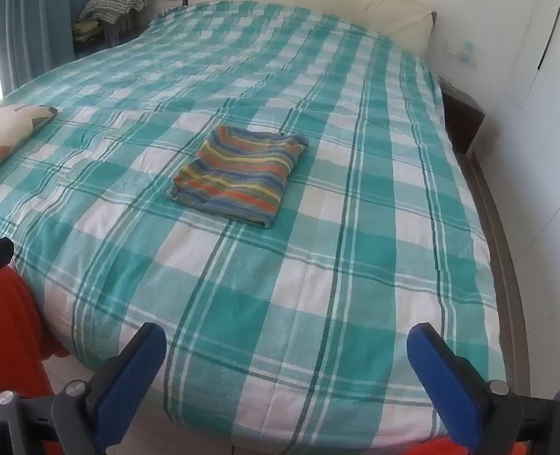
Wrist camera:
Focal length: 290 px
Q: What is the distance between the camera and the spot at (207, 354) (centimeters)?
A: 31.1
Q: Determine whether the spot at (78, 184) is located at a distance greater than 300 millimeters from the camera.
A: Yes
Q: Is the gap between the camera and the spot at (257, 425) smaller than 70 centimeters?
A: Yes
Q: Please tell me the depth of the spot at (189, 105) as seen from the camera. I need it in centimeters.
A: 69.0
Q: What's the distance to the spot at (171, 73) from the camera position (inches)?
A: 35.3
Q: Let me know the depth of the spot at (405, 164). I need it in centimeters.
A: 61.7
